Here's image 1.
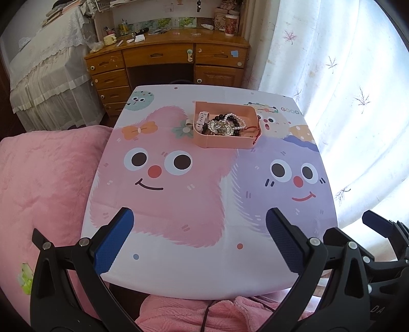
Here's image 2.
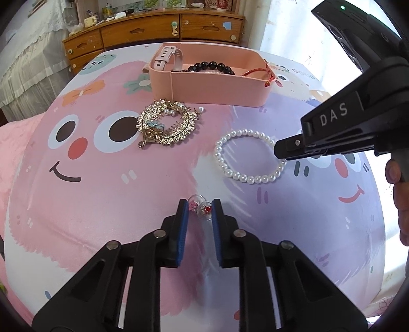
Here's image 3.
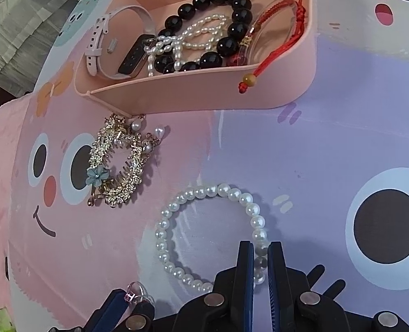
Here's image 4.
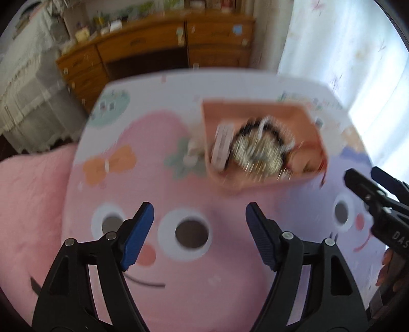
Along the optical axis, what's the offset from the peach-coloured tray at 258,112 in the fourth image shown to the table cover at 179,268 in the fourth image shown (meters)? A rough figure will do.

around -0.08 meters

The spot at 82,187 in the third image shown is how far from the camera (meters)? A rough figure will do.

around 0.22 meters

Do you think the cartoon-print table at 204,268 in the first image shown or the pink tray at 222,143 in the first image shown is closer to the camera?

the cartoon-print table

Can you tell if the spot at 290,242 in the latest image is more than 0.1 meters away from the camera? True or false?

false

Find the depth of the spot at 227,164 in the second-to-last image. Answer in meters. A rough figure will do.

around 0.15 meters

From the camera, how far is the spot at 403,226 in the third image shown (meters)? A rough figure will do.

around 0.10 meters

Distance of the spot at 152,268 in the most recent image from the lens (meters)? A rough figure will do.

around 0.16 meters

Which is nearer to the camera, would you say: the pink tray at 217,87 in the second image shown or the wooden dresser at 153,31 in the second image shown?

the pink tray

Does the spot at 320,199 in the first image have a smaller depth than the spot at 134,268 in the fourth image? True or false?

false

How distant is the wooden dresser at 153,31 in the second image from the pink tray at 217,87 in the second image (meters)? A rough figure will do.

around 0.82 meters

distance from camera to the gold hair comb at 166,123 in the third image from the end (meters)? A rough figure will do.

around 0.18 meters

